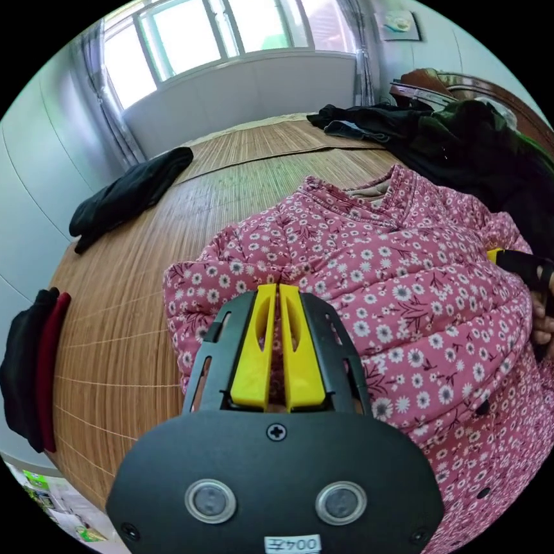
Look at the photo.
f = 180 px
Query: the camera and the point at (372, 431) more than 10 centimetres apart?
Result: No
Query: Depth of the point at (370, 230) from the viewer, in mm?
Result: 213 millimetres
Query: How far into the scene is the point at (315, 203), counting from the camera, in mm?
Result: 248 millimetres
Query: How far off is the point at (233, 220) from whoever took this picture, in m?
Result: 0.309 metres
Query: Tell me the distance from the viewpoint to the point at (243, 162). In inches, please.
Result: 18.8 inches
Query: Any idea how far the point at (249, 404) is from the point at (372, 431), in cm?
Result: 4.5 centimetres
